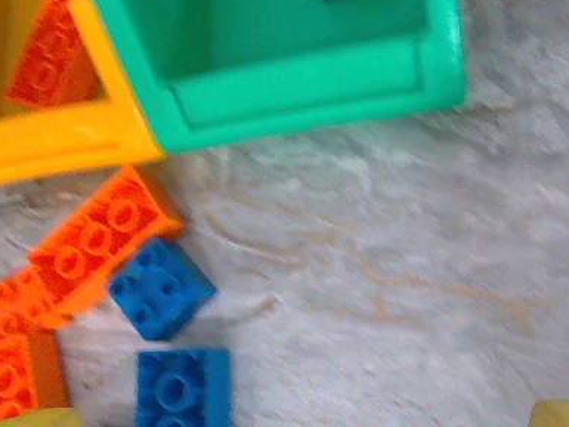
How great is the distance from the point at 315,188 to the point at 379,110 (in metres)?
0.05

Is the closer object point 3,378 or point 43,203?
point 3,378

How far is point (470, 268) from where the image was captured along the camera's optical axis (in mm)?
217

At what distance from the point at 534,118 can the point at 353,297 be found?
99 mm

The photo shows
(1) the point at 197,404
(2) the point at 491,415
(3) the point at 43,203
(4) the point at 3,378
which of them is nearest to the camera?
(2) the point at 491,415

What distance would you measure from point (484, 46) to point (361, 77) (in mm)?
64

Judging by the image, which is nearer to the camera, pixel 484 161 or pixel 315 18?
pixel 484 161

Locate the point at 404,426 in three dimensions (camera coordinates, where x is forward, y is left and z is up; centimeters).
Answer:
(21.2, -4.4, -7.9)

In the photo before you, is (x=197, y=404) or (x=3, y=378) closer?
(x=197, y=404)

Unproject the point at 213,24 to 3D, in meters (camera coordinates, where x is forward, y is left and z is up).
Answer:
(0.272, 0.033, 0.089)

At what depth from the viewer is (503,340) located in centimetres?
20.7

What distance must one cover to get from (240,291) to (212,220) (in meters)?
0.04

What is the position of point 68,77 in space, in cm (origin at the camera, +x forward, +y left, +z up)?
(26.8, 9.9, 6.3)

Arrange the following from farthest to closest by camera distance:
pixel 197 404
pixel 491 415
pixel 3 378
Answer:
pixel 3 378, pixel 197 404, pixel 491 415

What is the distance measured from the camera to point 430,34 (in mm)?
189

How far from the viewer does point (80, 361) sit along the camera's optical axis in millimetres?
263

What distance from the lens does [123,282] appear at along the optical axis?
0.24 meters

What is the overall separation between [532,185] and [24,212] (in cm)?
23.8

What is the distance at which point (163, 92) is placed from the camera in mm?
218

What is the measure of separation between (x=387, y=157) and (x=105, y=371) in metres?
0.15

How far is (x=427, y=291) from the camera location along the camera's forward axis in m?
0.22

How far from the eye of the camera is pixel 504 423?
7.92 inches

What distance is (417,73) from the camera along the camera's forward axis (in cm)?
20.1
